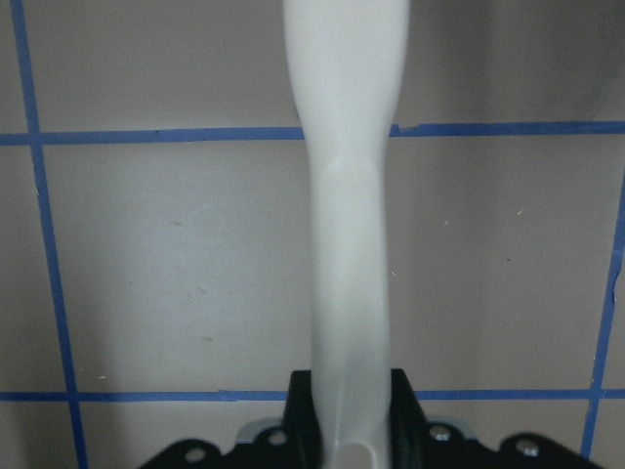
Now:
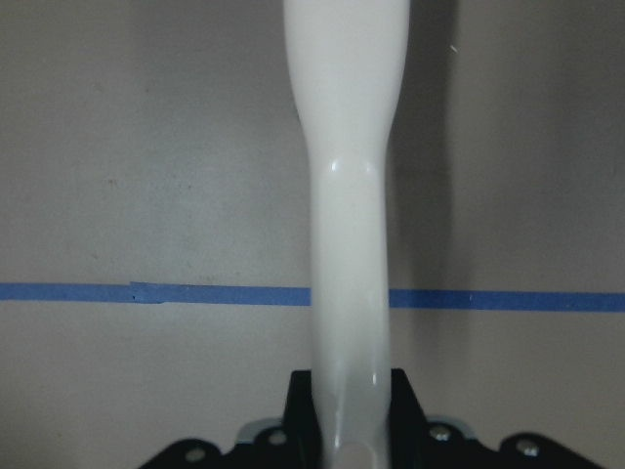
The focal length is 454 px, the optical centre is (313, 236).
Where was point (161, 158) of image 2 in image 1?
[239, 327]
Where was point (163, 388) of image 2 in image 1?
hidden
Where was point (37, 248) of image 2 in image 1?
[166, 374]
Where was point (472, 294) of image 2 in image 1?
hidden
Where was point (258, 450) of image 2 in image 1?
on the gripper
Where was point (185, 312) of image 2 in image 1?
[250, 405]
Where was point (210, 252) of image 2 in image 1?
[265, 374]
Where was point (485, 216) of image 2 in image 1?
[413, 353]
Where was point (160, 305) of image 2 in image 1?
[236, 402]
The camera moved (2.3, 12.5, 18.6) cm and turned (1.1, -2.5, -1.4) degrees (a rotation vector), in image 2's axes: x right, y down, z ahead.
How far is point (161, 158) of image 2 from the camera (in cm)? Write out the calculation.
In image 1: (239, 327)
Lens distortion: small
Without the rotation = (239, 327) rotated by (-1.1, 2.5, 1.4) degrees = (257, 334)
Shift in y = 334 - 158 = 176 px
Pixels from centre = 334 - 236 = 98 px
Depth = (focal length × move down - pixels from centre × move ahead) / shift = (454 × 12.5 - 98 × 18.6) / 176 = (5675 - 1822.8) / 176 = 3852.2 / 176 = 21.9 cm
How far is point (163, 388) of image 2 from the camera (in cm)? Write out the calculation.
In image 1: hidden, so can't triangulate
Depth by eye ≈ 24.8 cm
